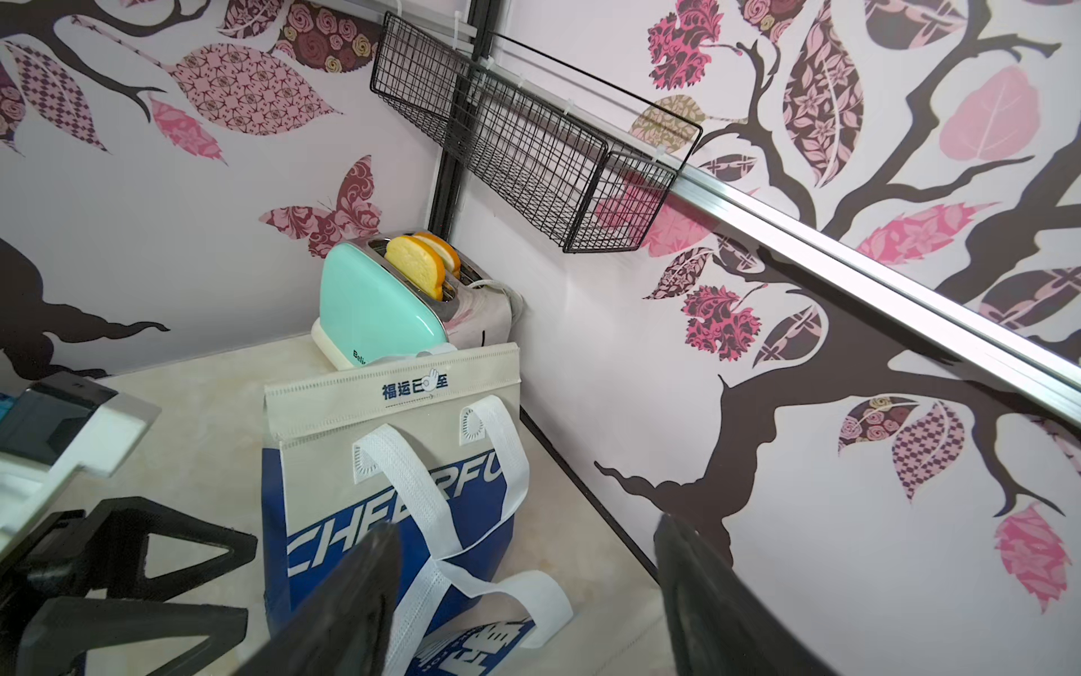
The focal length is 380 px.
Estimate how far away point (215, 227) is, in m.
0.497
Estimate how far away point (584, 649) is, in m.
0.424
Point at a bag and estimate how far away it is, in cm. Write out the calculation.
Location: (392, 442)
Opposite edges: (369, 366), (423, 636)
Span in the image = sqrt((423 - 369)**2 + (636 - 366)**2) = 275 px
Real span ~ 18.9 cm
Distance from the camera = focal length * real span / span in the image = 380 * 18.9 / 275 = 26.1 cm
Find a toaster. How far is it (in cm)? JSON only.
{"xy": [380, 318], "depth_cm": 49.4}
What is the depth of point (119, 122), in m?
0.389
